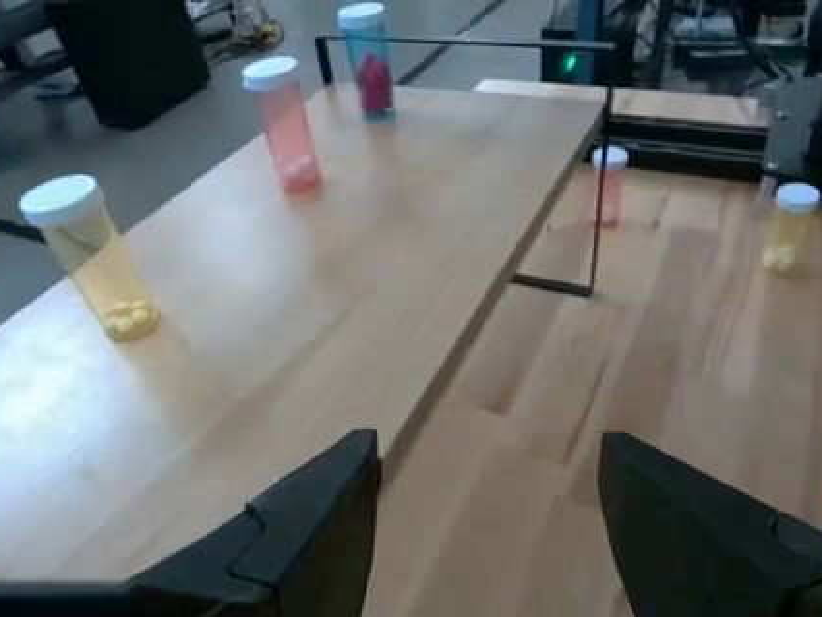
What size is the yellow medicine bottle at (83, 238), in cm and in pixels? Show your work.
Real span ≈ 6.5 cm
Edges: (50, 182), (142, 335)
Span in pixels = √((142 - 50)² + (335 - 182)²) = 179 px
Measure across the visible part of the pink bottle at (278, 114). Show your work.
Real span ≈ 6.6 cm
Edges: (267, 58), (294, 192)
Span in pixels = √((294 - 267)² + (192 - 58)²) = 137 px
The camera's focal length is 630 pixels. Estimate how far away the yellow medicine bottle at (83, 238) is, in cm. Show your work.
Distance = focal length · real span / span in pixels = 630 · 6.5 / 179 = 22.9 cm
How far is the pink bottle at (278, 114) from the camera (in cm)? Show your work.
Distance = focal length · real span / span in pixels = 630 · 6.6 / 137 = 30.4 cm
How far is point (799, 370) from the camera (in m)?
0.396
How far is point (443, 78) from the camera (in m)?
2.988
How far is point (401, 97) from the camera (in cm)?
40.7
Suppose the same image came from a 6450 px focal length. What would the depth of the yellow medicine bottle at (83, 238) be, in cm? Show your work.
Distance = focal length · real span / span in pixels = 6450 · 6.5 / 179 = 234.2 cm
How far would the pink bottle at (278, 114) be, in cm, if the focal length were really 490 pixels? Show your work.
Distance = focal length · real span / span in pixels = 490 · 6.6 / 137 = 23.6 cm
